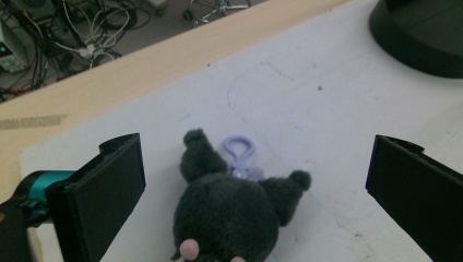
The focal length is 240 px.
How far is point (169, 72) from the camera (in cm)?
27.5
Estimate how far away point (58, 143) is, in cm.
20.4
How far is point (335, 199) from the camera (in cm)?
19.0
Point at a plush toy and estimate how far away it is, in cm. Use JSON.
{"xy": [234, 210], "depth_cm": 13.2}
